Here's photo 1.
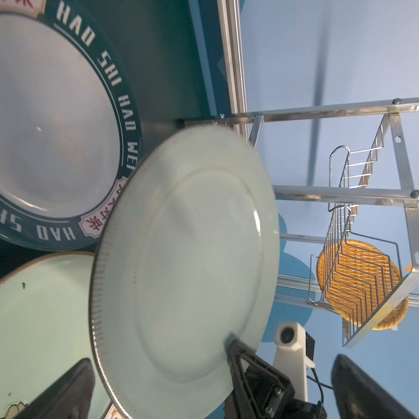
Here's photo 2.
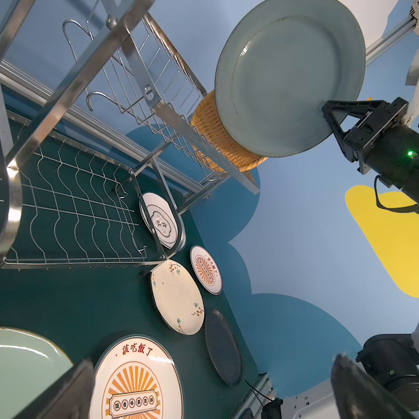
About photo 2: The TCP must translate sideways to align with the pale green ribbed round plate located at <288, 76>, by 4.5 in to the right.
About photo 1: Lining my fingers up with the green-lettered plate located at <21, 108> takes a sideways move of 5.7 in to the left.
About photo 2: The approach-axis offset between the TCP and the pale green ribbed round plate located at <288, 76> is 13.8 in.
